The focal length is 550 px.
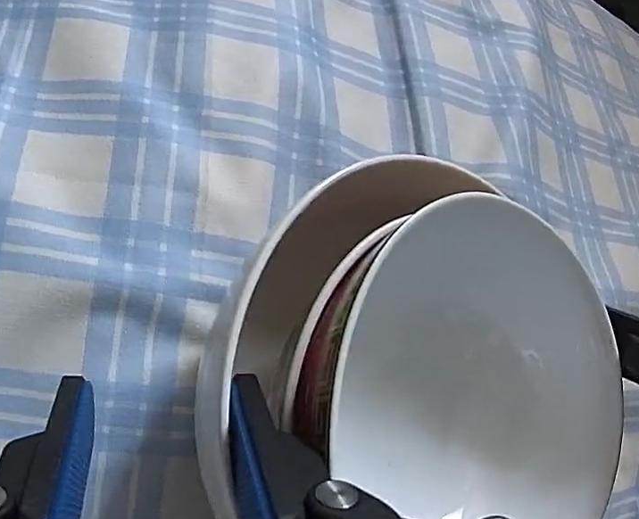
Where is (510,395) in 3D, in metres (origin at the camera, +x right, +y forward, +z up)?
(0.061, 0.160, -0.041)

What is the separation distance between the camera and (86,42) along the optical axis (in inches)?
6.90

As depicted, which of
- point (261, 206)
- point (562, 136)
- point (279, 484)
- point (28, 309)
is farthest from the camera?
point (562, 136)

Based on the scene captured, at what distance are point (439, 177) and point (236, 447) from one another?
0.097m

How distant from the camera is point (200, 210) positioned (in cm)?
17.2

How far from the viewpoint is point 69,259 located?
15.1 centimetres

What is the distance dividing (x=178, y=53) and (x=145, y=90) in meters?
0.022

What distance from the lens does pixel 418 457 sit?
5.88 inches

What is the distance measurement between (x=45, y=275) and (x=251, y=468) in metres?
0.096

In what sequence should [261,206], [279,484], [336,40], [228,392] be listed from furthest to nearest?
[336,40] > [261,206] > [228,392] > [279,484]

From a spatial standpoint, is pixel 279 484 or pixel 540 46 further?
pixel 540 46

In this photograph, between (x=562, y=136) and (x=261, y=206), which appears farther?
(x=562, y=136)

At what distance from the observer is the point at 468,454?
0.156 meters

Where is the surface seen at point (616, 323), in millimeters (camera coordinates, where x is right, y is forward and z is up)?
(100, 163, -20)

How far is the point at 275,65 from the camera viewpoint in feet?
0.672

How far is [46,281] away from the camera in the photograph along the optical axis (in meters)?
0.147

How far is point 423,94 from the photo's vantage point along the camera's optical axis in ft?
0.787

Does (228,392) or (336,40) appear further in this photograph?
(336,40)

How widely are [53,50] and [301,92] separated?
9.4cm

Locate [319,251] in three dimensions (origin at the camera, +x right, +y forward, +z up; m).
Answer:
(0.000, 0.152, 0.002)

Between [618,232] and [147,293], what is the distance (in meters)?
0.252

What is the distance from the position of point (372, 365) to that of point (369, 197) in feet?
0.149

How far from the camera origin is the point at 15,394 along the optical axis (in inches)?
5.37
